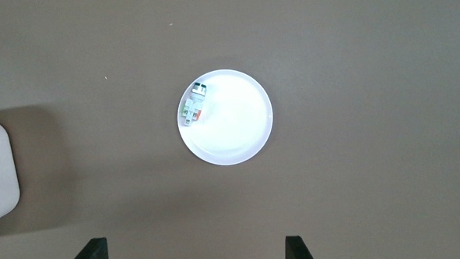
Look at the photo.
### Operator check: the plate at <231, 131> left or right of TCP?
right

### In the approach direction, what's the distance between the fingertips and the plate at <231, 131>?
440 millimeters

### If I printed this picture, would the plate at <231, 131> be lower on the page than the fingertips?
no

